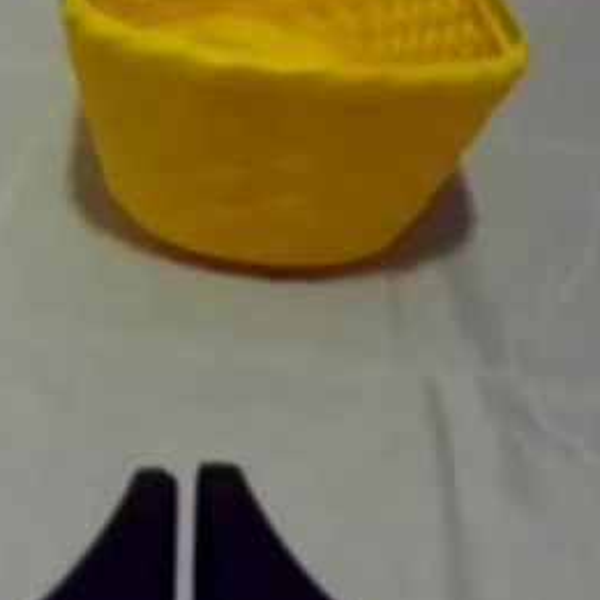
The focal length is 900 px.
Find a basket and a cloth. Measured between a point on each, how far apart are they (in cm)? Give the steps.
Basket: at (285, 169), depth ~ 32.2 cm
Cloth: at (591, 425), depth ~ 34.0 cm
Difference across the image ~ 16.0 cm
Depth difference = 34.0 - 32.2 = 1.8 cm
Total distance = sqrt(difference across the image**2 + depth difference**2) = sqrt(16.0**2 + 1.8**2) = 16.1 cm
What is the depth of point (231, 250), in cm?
36.2
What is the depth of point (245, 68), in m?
0.285
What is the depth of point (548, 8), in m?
0.587
